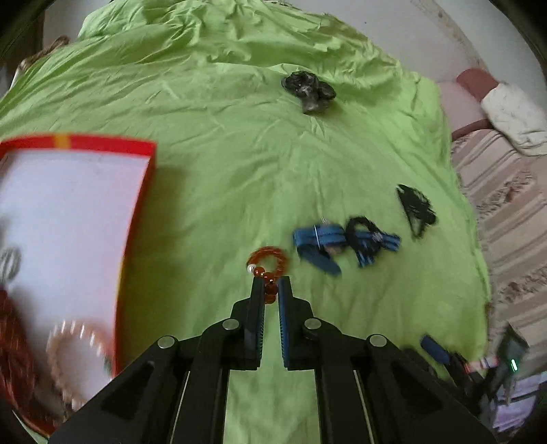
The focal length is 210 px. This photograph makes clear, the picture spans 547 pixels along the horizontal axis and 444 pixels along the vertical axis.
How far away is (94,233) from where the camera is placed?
12.4 centimetres

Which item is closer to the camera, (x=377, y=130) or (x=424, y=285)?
(x=424, y=285)

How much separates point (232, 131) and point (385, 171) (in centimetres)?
27.9

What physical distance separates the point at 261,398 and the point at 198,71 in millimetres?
457

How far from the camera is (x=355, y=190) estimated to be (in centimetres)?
27.3

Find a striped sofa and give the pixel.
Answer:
[513, 222]

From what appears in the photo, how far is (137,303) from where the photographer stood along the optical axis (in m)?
0.122

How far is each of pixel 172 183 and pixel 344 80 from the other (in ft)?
1.371

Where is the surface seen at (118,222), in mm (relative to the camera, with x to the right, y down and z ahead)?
(-125, -4, 137)

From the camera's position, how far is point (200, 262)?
15.6cm

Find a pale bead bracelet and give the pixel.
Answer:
(74, 359)

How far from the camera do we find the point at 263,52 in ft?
1.034

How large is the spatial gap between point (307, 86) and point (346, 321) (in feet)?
1.139

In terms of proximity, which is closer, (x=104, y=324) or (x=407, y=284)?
(x=104, y=324)

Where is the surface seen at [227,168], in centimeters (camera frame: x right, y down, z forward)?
(-4.6, -6.1, 20.5)

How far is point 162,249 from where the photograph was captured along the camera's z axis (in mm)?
148

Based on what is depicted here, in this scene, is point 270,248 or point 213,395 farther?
point 270,248

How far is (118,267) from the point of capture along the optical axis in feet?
0.403

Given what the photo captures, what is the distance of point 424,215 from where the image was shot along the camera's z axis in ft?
0.891

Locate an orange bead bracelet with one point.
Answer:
(268,261)
